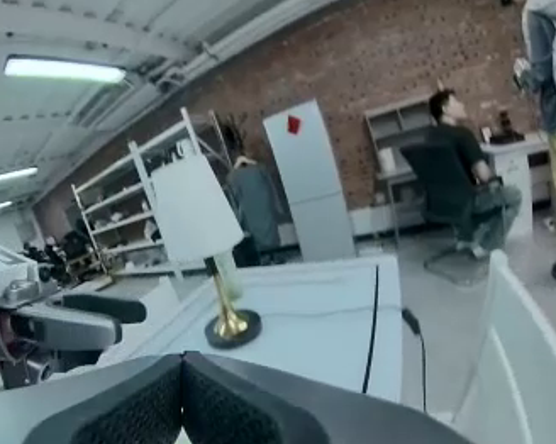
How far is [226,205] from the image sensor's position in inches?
18.65

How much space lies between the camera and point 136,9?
1726 millimetres

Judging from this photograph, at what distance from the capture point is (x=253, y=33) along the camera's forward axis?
246.2cm

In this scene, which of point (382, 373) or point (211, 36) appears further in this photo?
point (211, 36)

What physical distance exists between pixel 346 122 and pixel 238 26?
178.0 centimetres

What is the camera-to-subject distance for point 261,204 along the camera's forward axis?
9.116ft

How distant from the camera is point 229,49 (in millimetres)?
2624

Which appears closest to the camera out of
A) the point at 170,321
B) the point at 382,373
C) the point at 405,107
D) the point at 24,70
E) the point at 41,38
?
the point at 382,373

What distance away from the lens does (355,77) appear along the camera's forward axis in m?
2.621

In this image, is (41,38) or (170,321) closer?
(170,321)

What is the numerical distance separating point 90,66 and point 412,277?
321.9 centimetres

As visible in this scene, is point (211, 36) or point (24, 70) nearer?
point (24, 70)

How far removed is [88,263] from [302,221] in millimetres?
4077

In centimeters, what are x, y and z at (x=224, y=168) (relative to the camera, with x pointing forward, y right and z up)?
(327.3, -66.2, 69.8)

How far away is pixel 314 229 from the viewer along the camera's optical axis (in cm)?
261.3

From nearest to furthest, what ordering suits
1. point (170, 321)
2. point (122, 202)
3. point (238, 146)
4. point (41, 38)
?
point (170, 321) < point (41, 38) < point (238, 146) < point (122, 202)

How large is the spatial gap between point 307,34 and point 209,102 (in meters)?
1.445

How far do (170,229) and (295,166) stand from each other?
2139mm

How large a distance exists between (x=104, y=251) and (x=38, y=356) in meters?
4.738

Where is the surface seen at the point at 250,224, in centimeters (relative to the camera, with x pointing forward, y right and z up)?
(284.9, -29.9, -2.8)

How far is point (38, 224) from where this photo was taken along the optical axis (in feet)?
13.909

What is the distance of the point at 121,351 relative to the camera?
52.3 centimetres

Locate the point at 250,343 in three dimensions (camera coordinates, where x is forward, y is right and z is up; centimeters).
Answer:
(50.3, -4.6, -24.8)
